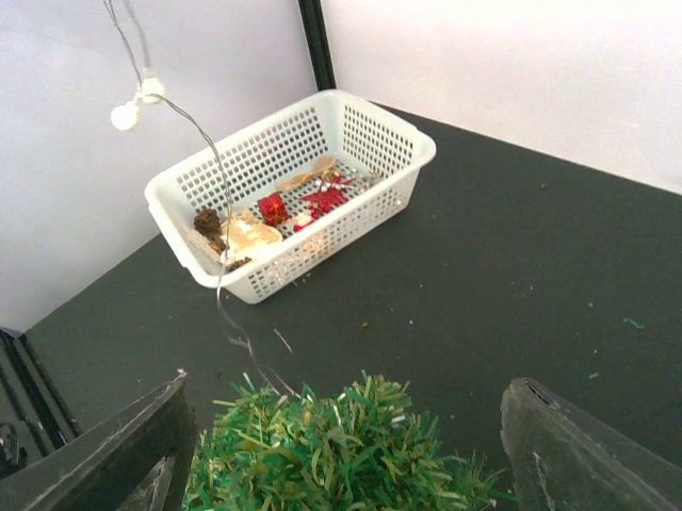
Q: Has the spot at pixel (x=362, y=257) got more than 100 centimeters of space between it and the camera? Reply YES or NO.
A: NO.
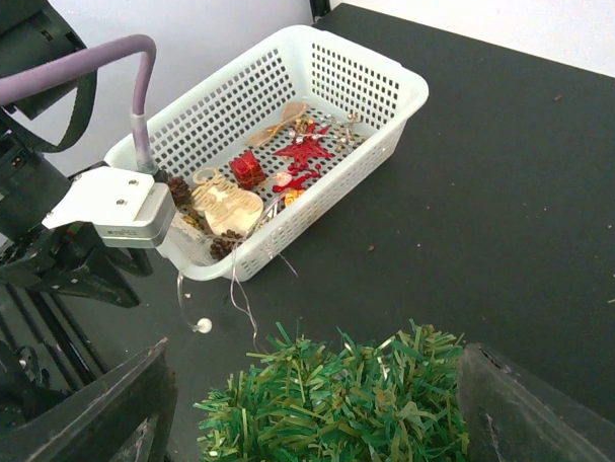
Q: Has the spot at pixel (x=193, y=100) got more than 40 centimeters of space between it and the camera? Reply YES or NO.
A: YES.
